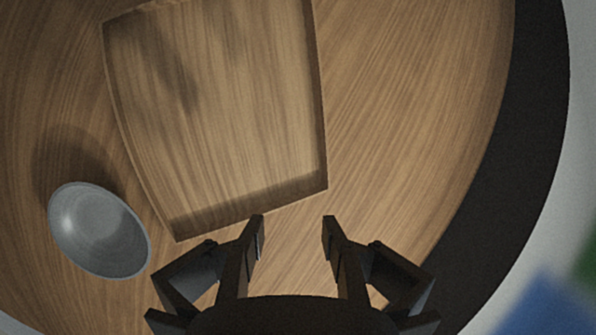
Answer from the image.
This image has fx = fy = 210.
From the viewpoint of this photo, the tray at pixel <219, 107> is 148 millimetres away.
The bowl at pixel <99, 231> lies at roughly 130 millimetres from the camera.
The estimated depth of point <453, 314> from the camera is 398 millimetres.
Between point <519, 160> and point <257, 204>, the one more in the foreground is point <257, 204>.
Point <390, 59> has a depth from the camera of 201 millimetres.
